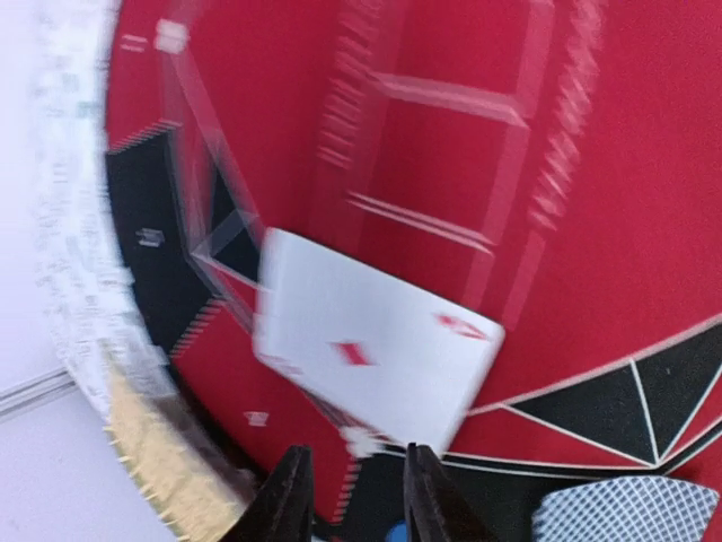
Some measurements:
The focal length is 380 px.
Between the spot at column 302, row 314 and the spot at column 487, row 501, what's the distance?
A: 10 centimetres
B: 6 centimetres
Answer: A
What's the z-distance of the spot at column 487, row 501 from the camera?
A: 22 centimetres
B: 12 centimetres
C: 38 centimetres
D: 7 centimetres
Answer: B
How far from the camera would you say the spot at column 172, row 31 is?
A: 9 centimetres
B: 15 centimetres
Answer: B
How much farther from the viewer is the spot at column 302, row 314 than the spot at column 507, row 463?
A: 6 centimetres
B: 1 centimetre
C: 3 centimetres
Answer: C
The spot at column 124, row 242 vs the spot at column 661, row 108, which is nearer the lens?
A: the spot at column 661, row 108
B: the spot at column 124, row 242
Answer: A
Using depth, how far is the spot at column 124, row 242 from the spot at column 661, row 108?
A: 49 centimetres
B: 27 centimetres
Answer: B
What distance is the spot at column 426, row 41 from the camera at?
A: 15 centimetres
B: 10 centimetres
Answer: B
